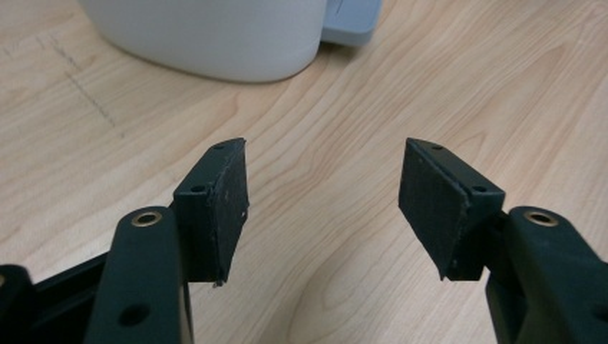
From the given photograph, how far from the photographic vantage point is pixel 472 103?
221 mm

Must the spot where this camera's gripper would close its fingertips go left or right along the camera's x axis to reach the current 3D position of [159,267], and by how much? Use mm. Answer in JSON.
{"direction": "left", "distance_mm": 38}

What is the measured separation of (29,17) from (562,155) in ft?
1.29

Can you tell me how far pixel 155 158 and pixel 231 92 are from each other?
66 millimetres

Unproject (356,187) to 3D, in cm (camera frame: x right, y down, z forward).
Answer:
(3.0, 0.8, 17.8)

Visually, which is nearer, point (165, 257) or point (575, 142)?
point (165, 257)

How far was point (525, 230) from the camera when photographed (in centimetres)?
6.8

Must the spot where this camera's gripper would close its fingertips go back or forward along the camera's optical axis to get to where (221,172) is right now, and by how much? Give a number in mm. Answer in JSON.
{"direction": "back", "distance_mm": 26}

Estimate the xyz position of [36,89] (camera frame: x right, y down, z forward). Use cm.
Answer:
(-17.2, -5.3, 19.8)

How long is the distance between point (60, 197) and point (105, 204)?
24 mm

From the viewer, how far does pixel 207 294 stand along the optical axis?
14.3cm

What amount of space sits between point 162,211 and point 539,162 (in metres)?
0.22

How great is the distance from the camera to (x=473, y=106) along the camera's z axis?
219mm

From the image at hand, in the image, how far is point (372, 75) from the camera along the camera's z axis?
229mm

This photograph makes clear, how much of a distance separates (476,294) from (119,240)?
15.5 centimetres

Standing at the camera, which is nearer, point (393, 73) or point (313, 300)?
point (313, 300)

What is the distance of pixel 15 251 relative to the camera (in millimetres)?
146

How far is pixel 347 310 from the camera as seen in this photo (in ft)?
0.47

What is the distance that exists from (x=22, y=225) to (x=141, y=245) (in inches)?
5.38

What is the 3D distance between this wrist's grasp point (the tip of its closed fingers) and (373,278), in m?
0.07

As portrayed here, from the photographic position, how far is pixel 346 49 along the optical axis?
0.793 feet

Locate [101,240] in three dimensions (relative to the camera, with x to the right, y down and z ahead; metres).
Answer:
(-0.100, 0.033, 0.152)

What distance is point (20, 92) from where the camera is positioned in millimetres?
196

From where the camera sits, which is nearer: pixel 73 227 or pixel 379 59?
pixel 73 227

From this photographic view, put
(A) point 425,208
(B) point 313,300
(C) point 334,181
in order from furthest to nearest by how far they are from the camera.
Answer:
(C) point 334,181, (B) point 313,300, (A) point 425,208

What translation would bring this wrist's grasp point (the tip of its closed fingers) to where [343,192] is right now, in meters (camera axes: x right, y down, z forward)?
(0.012, 0.010, 0.064)

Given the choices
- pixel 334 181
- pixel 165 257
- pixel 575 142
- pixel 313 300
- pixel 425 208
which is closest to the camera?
pixel 165 257
